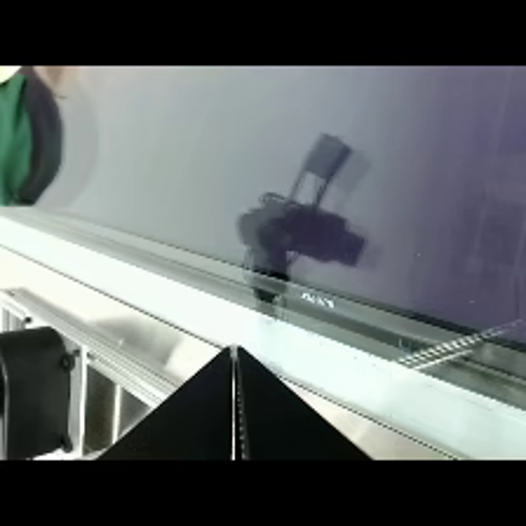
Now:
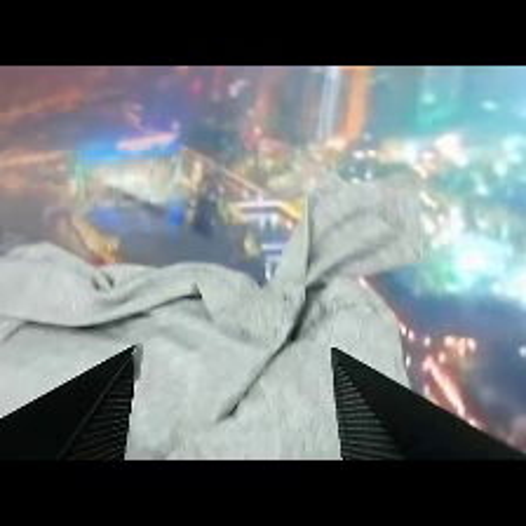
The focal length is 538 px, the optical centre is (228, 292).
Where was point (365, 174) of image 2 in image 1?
out of view
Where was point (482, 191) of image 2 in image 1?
out of view
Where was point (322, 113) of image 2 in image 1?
out of view
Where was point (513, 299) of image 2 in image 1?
out of view
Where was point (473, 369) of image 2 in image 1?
out of view
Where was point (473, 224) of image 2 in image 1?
out of view
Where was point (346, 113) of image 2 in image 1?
out of view
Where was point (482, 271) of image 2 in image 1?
out of view
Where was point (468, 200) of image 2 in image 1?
out of view
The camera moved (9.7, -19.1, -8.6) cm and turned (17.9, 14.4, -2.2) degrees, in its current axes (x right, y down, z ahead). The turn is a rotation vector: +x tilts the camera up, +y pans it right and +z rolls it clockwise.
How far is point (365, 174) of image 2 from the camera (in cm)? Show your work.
Same point in image 1: out of view, so can't triangulate
Depth by eye ≈ 35.4 cm
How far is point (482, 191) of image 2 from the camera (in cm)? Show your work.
Same point in image 1: out of view, so can't triangulate
Depth by eye ≈ 31.3 cm
